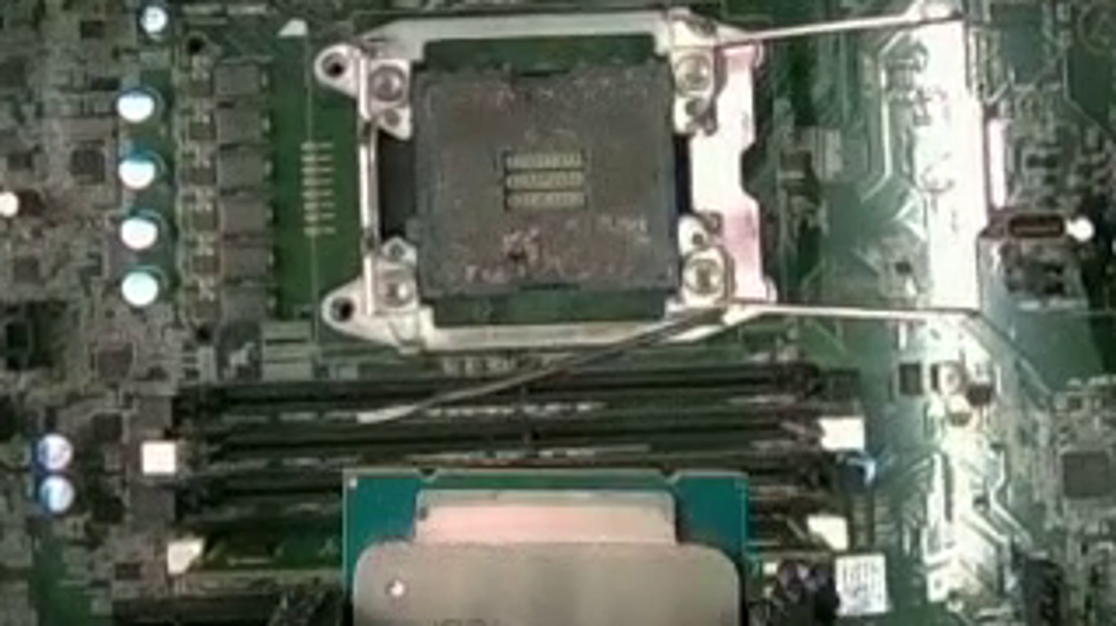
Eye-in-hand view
What's the minimum gripper opening that fits around the cpu socket, in m?
Approximately 0.086 m.
Please report the distance between the lens and the cpu socket. Answer in m.
Approximately 0.318 m.
